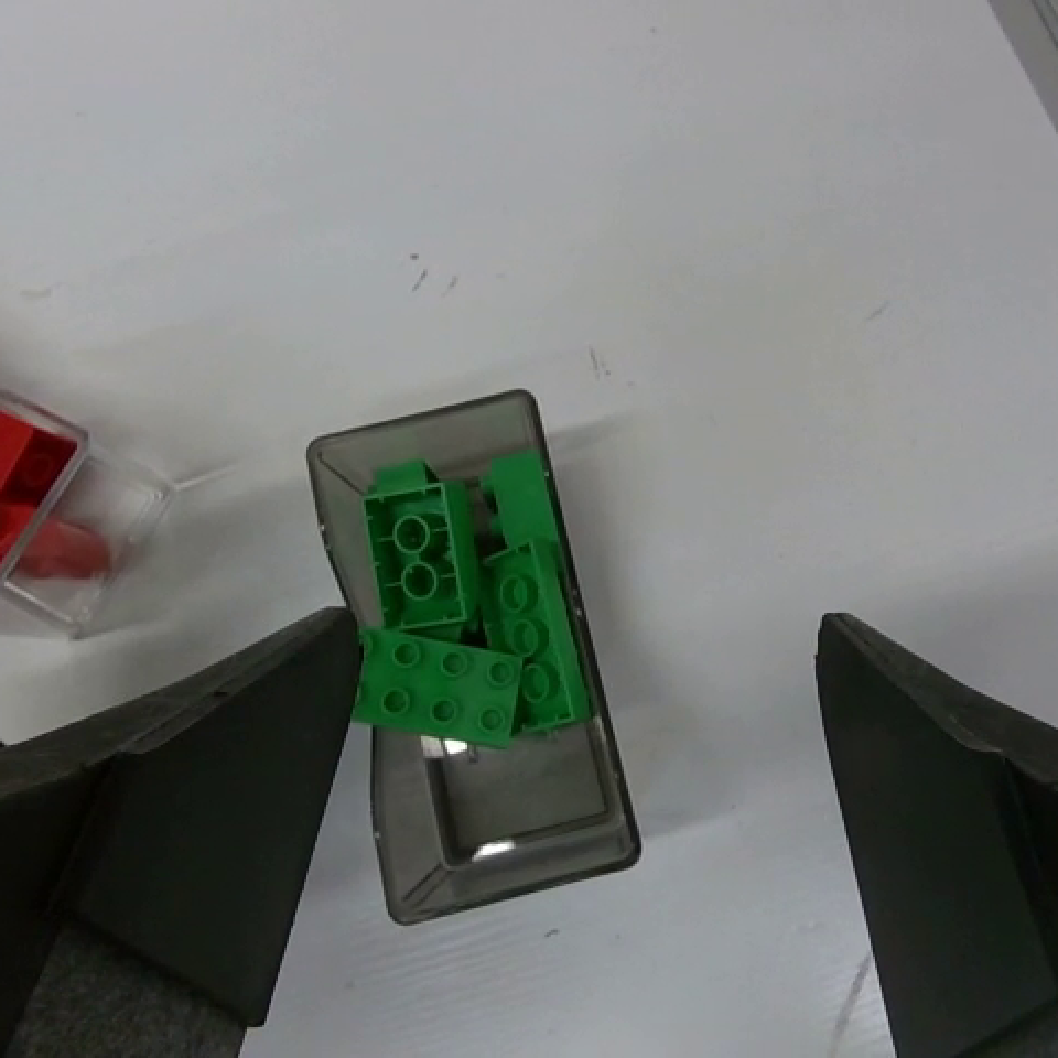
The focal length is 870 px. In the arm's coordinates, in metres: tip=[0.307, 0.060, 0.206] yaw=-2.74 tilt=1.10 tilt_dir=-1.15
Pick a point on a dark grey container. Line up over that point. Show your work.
Dark grey container: at (477, 825)
Where the gripper would land: (629, 685)
Error right in the picture ≈ -0.057 m
Error up in the picture ≈ -0.053 m
Picture right, in the arm's axes = (cos(yaw), sin(yaw)) = (cos(-2.74), sin(-2.74)) = (-0.920, -0.391)
Picture up, in the arm's axes = (-sin(yaw), cos(yaw)) = (0.391, -0.920)
Move = error right × picture right + error up × picture up = -0.057 × (-0.920, -0.391) + (-0.053) × (0.391, -0.920) = (0.032, 0.071) m
New position = tip + move = (0.307, 0.060) + (0.032, 0.071) = (0.339, 0.131) m
Distance to move = √(0.032² + 0.071²) = 0.078 m
Lined up to begin with (within 0.02 m)? 0.078 ≥ 0.02, so no
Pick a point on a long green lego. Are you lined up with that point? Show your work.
Long green lego: at (424, 684)
Where the gripper would land: (629, 685)
Error right in the picture ≈ -0.066 m
Error up in the picture ≈ -0.001 m
Picture right, in the arm's axes = (cos(yaw), sin(yaw)) = (cos(-2.74), sin(-2.74)) = (-0.920, -0.391)
Picture up, in the arm's axes = (-sin(yaw), cos(yaw)) = (0.391, -0.920)
Move = error right × picture right + error up × picture up = -0.066 × (-0.920, -0.391) + (-0.001) × (0.391, -0.920) = (0.060, 0.027) m
New position = tip + move = (0.307, 0.060) + (0.060, 0.027) = (0.367, 0.087) m
Distance to move = √(0.060² + 0.027²) = 0.066 m
Lined up (within 0.02 m)? 0.066 ≥ 0.02, so no
